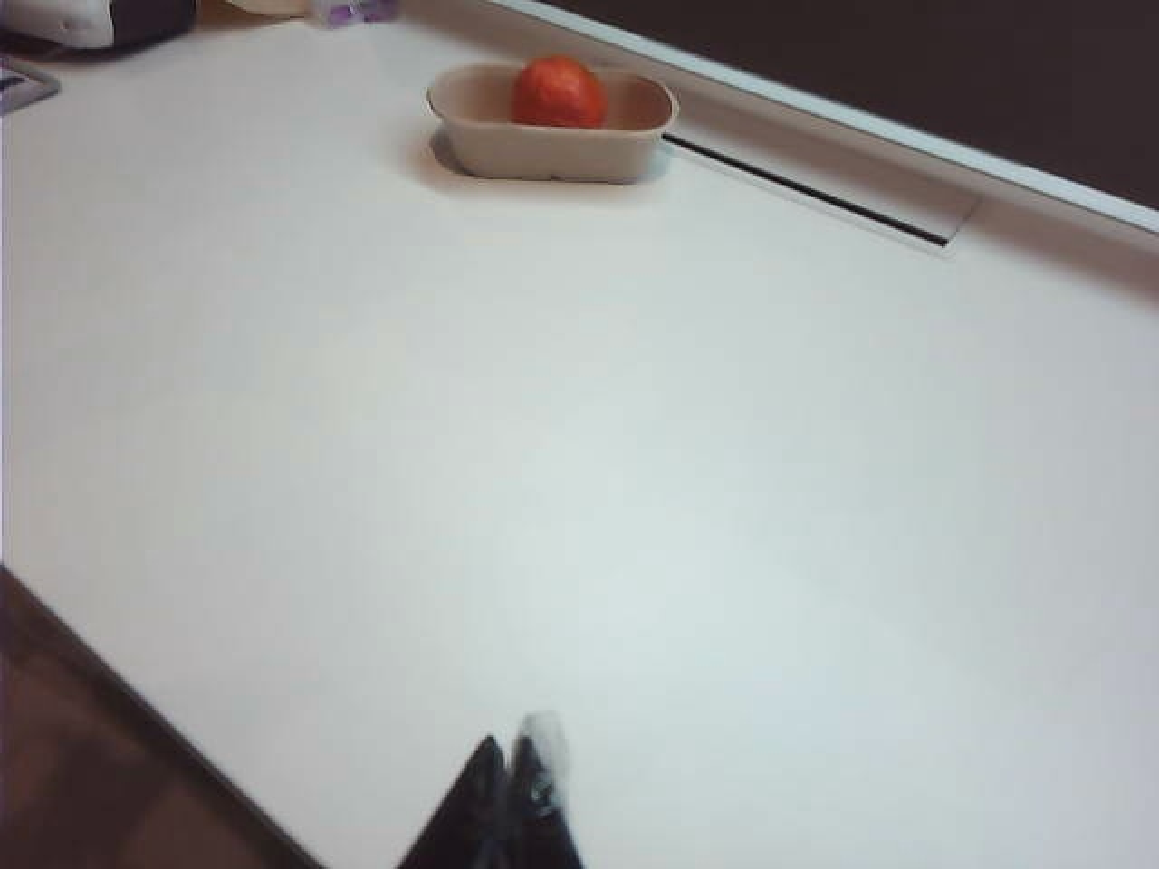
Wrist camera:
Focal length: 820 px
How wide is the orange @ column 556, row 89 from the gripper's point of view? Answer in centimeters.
7.1cm or so.
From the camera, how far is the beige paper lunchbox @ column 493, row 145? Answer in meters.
Looks like 0.616m.
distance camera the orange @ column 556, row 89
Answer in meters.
The depth is 0.618m.
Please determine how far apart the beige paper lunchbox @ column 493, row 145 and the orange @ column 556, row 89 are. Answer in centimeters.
Straight line: 6.4cm.
